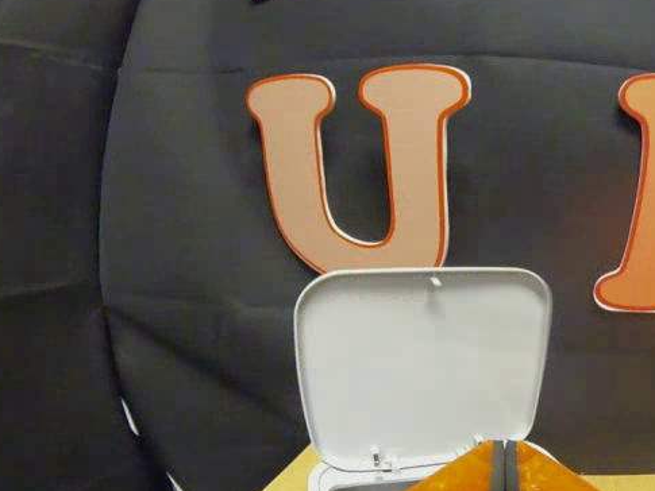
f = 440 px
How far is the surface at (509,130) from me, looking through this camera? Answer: About 44.7 cm.
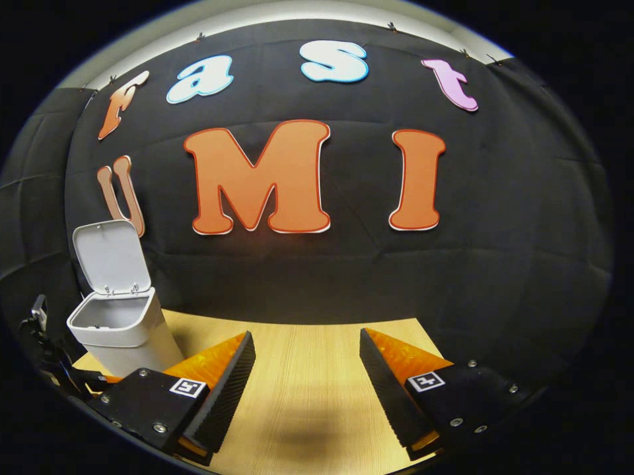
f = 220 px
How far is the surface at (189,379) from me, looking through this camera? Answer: About 6.8 cm.
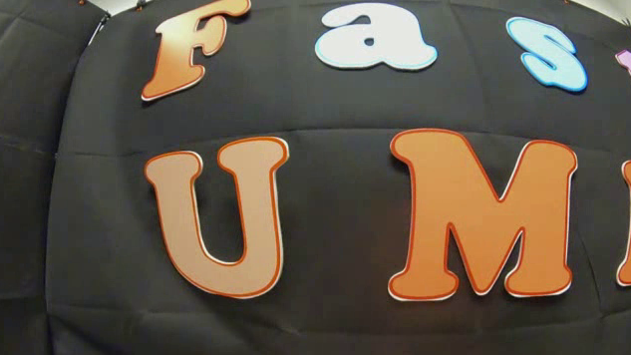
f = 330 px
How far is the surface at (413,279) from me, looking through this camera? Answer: About 50.8 cm.
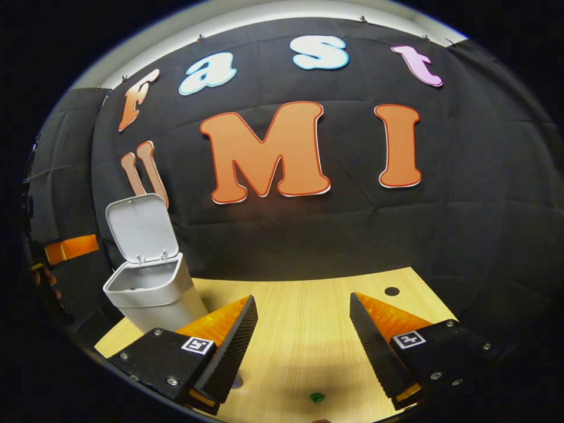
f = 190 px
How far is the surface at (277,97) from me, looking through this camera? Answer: About 42.7 cm.
